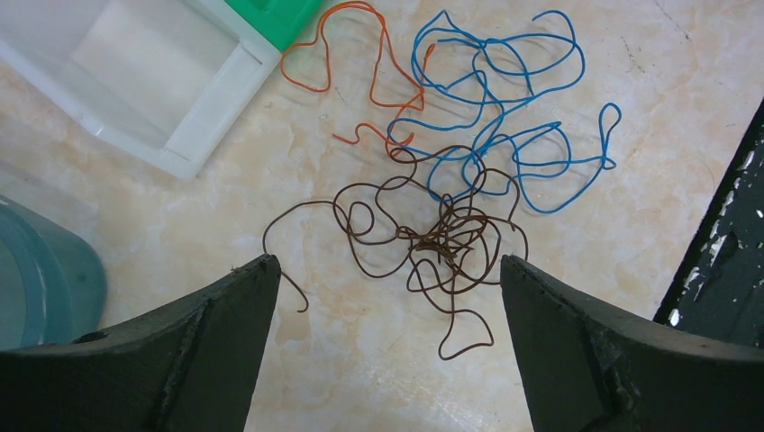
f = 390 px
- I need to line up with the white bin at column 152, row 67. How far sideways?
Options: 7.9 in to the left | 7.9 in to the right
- 7.9 in to the left
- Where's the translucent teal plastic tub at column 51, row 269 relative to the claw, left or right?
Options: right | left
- left
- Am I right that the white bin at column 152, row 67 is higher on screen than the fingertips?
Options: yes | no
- yes
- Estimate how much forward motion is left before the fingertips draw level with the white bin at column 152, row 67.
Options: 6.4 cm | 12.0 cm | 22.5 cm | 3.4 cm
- 22.5 cm
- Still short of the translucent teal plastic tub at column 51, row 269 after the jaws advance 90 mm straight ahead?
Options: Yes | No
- No
